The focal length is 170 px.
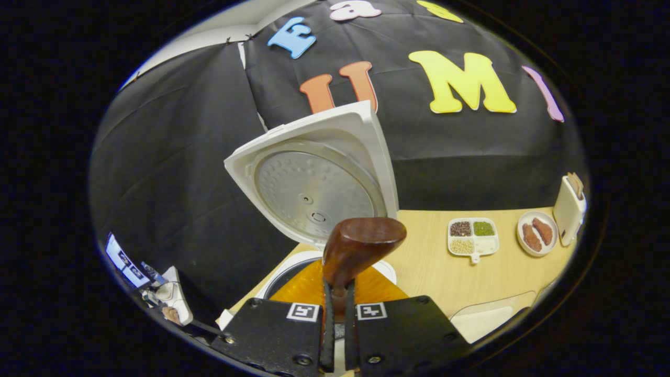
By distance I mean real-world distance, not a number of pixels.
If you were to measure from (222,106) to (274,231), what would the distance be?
0.760 m

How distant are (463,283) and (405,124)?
587mm

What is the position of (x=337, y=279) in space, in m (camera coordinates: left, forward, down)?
(-0.001, 0.086, 0.058)

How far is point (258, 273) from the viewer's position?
868mm

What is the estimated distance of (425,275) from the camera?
0.332 m

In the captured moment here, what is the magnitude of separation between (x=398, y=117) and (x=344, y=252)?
0.597m

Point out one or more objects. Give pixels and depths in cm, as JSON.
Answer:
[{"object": "wooden spoon", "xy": [361, 243], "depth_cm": 6.3}]

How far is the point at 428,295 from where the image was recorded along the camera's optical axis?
0.894 feet

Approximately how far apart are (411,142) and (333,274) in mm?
588

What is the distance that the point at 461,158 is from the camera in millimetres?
472

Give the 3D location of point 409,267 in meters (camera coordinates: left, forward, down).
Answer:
(-0.192, 0.374, 0.225)

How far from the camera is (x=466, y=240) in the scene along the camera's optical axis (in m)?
0.362

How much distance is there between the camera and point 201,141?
1.927 feet

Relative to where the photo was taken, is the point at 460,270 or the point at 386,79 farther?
the point at 386,79

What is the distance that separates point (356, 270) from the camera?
78mm

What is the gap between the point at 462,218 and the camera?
444mm

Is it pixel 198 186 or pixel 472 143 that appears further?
pixel 198 186
